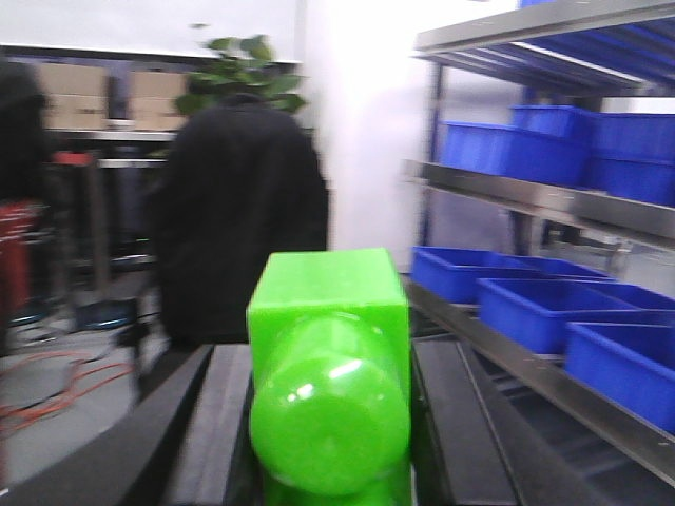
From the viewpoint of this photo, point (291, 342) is 88 mm away.
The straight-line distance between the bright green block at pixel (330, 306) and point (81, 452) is 43 mm.
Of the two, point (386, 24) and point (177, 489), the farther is point (386, 24).
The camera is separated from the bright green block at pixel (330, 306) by 92 mm.
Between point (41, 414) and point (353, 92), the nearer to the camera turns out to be point (41, 414).
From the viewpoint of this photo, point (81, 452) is 74 mm away.
